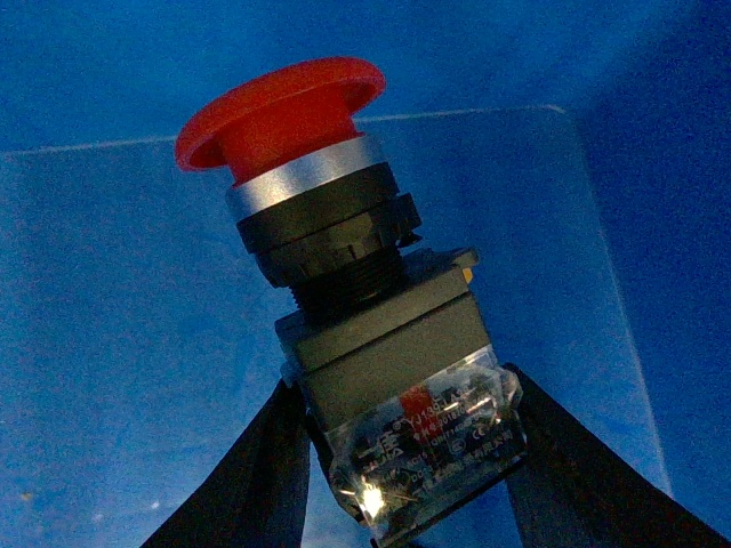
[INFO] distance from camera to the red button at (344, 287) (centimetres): 7.8
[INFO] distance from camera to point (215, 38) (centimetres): 14.2
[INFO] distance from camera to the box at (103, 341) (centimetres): 18.4
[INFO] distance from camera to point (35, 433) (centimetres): 17.4
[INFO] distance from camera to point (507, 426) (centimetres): 8.3
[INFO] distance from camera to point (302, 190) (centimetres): 7.2
